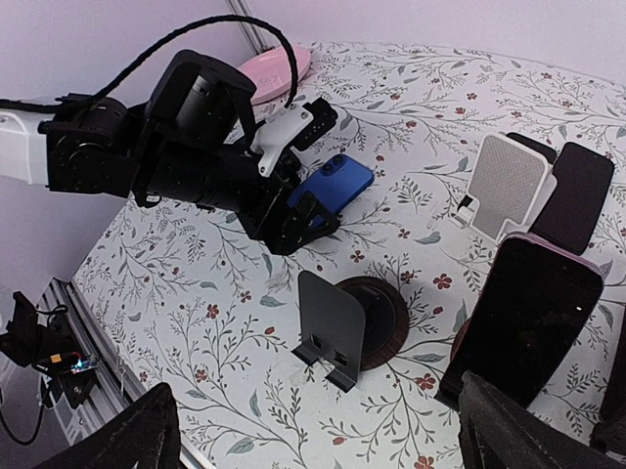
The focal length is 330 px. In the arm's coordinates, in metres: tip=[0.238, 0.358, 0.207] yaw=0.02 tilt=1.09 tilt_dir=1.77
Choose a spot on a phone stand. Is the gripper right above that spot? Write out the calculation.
Phone stand: pixel (353, 319)
Where the gripper would land: (396, 422)
Offset right in the picture ~ -0.016 m
Offset up in the picture ~ 0.073 m
Picture right, in the arm's axes = (cos(yaw), sin(yaw)) = (cos(0.02), sin(0.02)) = (1.000, 0.020)
Picture up, in the arm's axes = (-sin(yaw), cos(yaw)) = (-0.020, 1.000)
Move = offset right * picture right + offset up * picture up = -0.016 * (1.000, 0.020) + 0.073 * (-0.020, 1.000) = (-0.017, 0.073) m
Goal = tip + move = (0.238, 0.358) + (-0.017, 0.073) = (0.221, 0.431) m
Distance to move = sqrt((-0.017)**2 + 0.073**2) = 0.075 m
Lined up (within 0.02 m)? 0.075 >= 0.02, so no
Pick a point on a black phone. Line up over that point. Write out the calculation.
Black phone: pixel (540, 295)
Where the gripper would land: (396, 422)
Offset right in the picture ~ 0.108 m
Offset up in the picture ~ 0.051 m
Picture right, in the arm's axes = (cos(yaw), sin(yaw)) = (cos(0.02), sin(0.02)) = (1.000, 0.020)
Picture up, in the arm's axes = (-sin(yaw), cos(yaw)) = (-0.020, 1.000)
Move = offset right * picture right + offset up * picture up = 0.108 * (1.000, 0.020) + 0.051 * (-0.020, 1.000) = (0.107, 0.053) m
Goal = tip + move = (0.238, 0.358) + (0.107, 0.053) = (0.345, 0.411) m
Distance to move = sqrt(0.107**2 + 0.053**2) = 0.119 m
Lined up before moving (within 0.02 m)? 0.119 >= 0.02, so no
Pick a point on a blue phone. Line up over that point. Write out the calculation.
Blue phone: pixel (342, 178)
Where the gripper would land: (396, 422)
Offset right in the picture ~ -0.026 m
Offset up in the picture ~ 0.275 m
Picture right, in the arm's axes = (cos(yaw), sin(yaw)) = (cos(0.02), sin(0.02)) = (1.000, 0.020)
Picture up, in the arm's axes = (-sin(yaw), cos(yaw)) = (-0.020, 1.000)
Move = offset right * picture right + offset up * picture up = -0.026 * (1.000, 0.020) + 0.275 * (-0.020, 1.000) = (-0.032, 0.274) m
Goal = tip + move = (0.238, 0.358) + (-0.032, 0.274) = (0.206, 0.632) m
Distance to move = sqrt((-0.032)**2 + 0.274**2) = 0.276 m
Lined up before moving (within 0.02 m)? 0.276 >= 0.02, so no
